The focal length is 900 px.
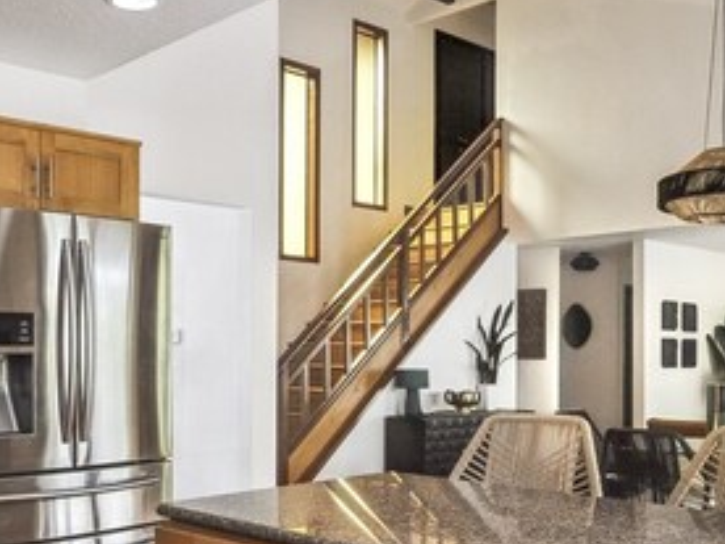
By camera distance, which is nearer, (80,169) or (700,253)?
(80,169)

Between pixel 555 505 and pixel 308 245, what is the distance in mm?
5994

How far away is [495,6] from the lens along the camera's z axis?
9481 mm

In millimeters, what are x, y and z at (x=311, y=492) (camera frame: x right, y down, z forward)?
(-140, 595, 2383)

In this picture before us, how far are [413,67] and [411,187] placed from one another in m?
1.24

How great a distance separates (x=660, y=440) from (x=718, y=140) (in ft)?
10.0

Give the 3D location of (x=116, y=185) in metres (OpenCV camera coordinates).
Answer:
(-1.01, -0.35, 3.66)

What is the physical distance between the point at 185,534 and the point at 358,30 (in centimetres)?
747

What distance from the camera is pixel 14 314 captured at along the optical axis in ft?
10.1

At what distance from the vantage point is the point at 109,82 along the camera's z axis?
4129mm

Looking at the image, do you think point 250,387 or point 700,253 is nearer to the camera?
point 250,387

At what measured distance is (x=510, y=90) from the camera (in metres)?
8.74

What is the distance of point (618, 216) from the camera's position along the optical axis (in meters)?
7.91

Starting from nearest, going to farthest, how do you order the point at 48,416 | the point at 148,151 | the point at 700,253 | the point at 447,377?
1. the point at 48,416
2. the point at 148,151
3. the point at 447,377
4. the point at 700,253

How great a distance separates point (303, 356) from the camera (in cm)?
676

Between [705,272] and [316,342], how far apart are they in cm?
478

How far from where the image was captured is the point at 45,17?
10.6 ft

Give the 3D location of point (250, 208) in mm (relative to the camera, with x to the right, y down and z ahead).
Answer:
(-589, -320, 4682)

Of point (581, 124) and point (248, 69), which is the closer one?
point (248, 69)

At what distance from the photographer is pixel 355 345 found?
304 inches

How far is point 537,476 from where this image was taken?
2.75 metres

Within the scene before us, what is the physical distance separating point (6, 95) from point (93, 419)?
1.49 meters

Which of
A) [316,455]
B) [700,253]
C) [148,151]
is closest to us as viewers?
[148,151]
